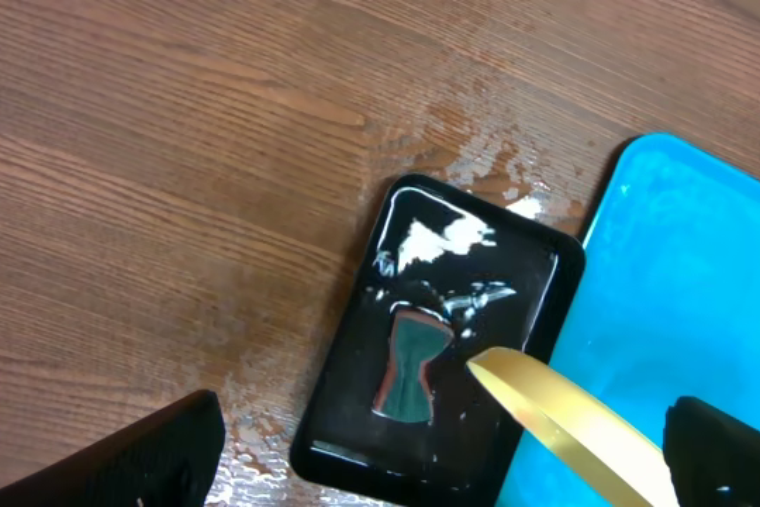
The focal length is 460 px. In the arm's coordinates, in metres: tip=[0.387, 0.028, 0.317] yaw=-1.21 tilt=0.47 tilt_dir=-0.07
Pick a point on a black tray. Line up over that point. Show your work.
Black tray: at (466, 265)
Where the gripper would land: (369, 279)
Error right in the picture: about 0.088 m
Error up in the picture: about 0.013 m
Picture right, in the arm's axes = (cos(yaw), sin(yaw)) = (cos(-1.21), sin(-1.21)) = (0.353, -0.936)
Picture up, in the arm's axes = (-sin(yaw), cos(yaw)) = (0.936, 0.353)
Move = error right * picture right + error up * picture up = 0.088 * (0.353, -0.936) + 0.013 * (0.936, 0.353) = (0.043, -0.078) m
Goal = tip + move = (0.387, 0.028) + (0.043, -0.078) = (0.430, -0.050) m
Length of the move = sqrt(0.043^2 + (-0.078)^2) = 0.089 m
Lined up to begin with (within 0.02 m)? 0.089 >= 0.02, so no
